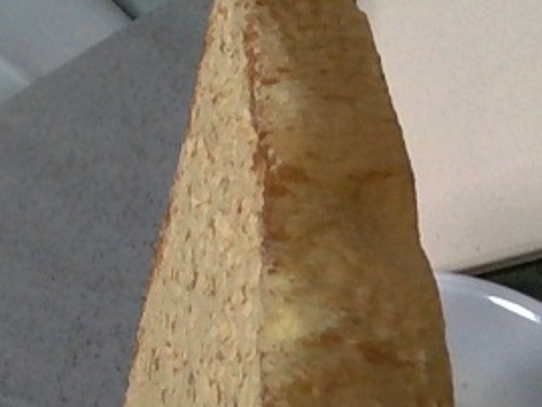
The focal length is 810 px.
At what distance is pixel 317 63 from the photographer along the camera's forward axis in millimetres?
88

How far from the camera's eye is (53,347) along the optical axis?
1.388 feet

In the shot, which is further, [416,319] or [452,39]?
[452,39]

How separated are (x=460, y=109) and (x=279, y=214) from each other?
245 millimetres

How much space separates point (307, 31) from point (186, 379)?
54 millimetres

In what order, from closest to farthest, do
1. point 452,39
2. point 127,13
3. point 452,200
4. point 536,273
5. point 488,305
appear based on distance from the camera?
1. point 488,305
2. point 536,273
3. point 452,200
4. point 452,39
5. point 127,13

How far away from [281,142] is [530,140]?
0.712ft

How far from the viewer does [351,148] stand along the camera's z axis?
8.0 centimetres

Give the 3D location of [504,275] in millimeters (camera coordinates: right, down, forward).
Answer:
(74, 23, 261)

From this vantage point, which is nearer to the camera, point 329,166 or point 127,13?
point 329,166

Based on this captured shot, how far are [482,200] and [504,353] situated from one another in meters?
0.077

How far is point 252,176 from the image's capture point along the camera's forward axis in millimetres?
83

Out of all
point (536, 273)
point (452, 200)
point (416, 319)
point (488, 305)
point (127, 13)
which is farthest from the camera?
point (127, 13)

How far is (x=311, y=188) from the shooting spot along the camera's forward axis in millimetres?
76

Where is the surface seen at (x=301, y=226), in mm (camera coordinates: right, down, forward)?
(3, 2, 74)

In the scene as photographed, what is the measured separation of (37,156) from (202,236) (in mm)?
464

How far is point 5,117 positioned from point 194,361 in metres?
0.549

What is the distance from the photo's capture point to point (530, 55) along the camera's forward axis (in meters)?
0.298

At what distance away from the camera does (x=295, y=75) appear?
0.087m

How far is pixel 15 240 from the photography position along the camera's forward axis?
51.2cm

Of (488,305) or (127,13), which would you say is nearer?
(488,305)

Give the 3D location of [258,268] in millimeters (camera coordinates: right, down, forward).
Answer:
(-1, 6, 75)

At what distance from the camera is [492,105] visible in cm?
29.8
